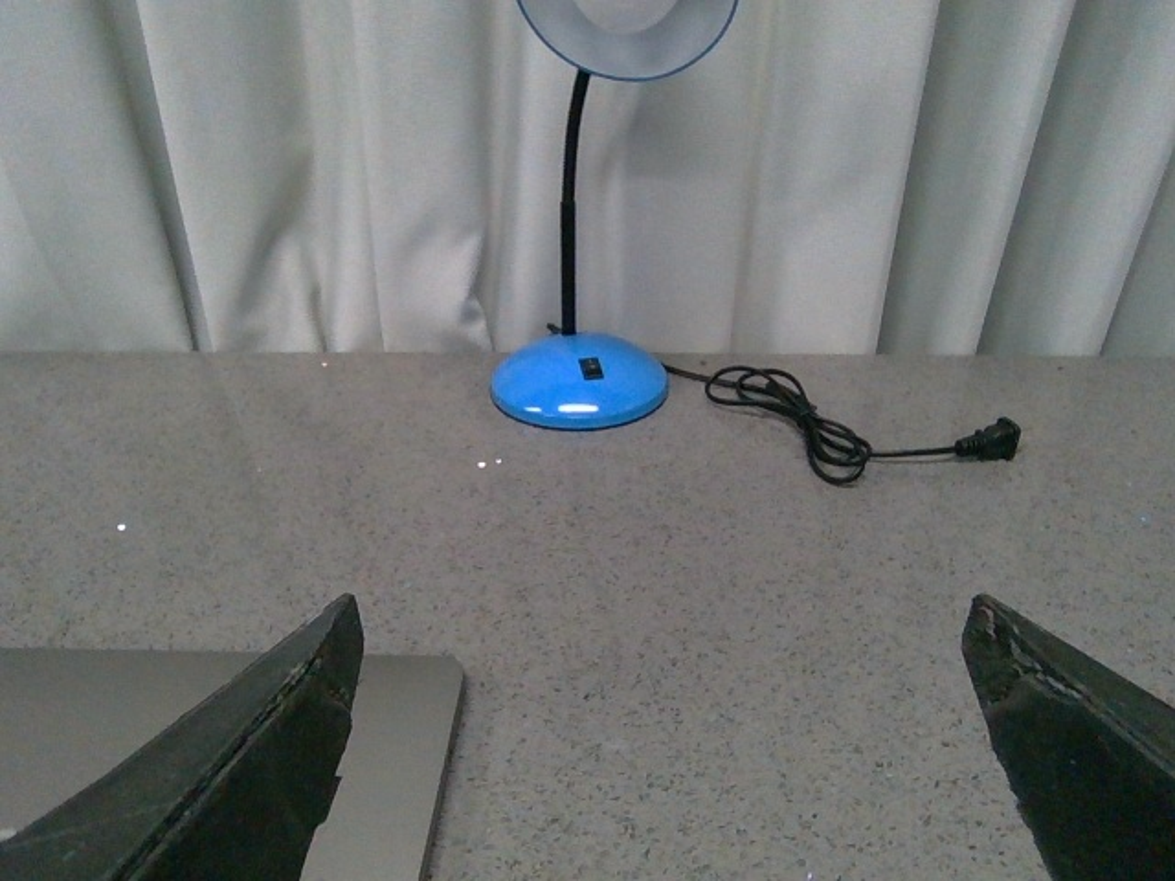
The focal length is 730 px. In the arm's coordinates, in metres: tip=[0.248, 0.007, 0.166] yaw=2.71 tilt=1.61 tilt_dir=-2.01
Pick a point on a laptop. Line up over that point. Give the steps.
Laptop: at (395, 735)
Spot straight below the gripper: below the image
Error right in the image ≈ -0.094 m
Error up in the image ≈ 0.134 m
Image right, in the arm's axes = (cos(yaw), sin(yaw)) = (cos(2.71), sin(2.71)) = (-0.908, 0.418)
Image up, in the arm's axes = (-sin(yaw), cos(yaw)) = (-0.418, -0.908)
Move = error right * image right + error up * image up = -0.094 * (-0.908, 0.418) + 0.134 * (-0.418, -0.908) = (0.029, -0.161) m
New position = tip + move = (0.248, 0.007) + (0.029, -0.161) = (0.277, -0.154) m
Distance to move = sqrt(0.029^2 + (-0.161)^2) = 0.164 m
Lined up before moving (within 0.02 m)? 0.164 >= 0.02, so no
